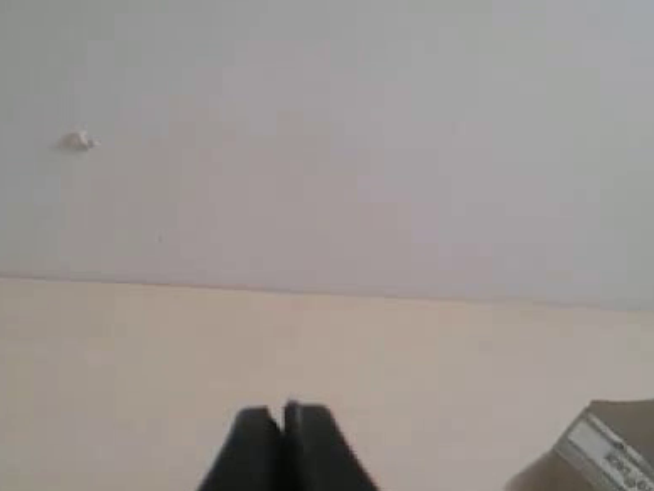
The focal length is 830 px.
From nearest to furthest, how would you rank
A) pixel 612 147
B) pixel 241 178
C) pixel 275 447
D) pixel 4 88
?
1. pixel 275 447
2. pixel 4 88
3. pixel 241 178
4. pixel 612 147

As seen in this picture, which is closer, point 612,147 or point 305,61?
point 305,61

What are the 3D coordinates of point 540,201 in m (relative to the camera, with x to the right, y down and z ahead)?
(0.218, -0.045, 0.871)

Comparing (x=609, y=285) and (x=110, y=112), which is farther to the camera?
(x=609, y=285)

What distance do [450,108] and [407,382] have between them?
0.842 feet

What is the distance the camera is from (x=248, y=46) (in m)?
0.671

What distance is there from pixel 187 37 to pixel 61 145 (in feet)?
0.435

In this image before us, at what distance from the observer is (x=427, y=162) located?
79.7 centimetres

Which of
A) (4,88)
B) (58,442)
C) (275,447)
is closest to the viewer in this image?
(275,447)

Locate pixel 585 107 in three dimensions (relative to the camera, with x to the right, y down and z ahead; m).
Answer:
(0.250, -0.134, 0.830)

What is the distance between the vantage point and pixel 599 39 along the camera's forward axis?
0.796 m

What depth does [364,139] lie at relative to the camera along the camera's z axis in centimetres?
75.8

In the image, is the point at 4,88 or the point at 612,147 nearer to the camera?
the point at 4,88

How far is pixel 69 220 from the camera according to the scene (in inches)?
27.07

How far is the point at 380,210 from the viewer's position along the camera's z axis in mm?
805

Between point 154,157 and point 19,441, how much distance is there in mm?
275

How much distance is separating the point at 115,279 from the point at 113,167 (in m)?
0.109

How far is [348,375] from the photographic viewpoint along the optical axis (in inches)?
26.90

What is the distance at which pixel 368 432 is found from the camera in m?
0.606

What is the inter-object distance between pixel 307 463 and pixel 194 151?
24.50 inches

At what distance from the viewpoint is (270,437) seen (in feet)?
0.339

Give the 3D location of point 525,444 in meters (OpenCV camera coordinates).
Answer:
(0.150, 0.152, 0.647)

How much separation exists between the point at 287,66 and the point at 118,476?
1.193 ft
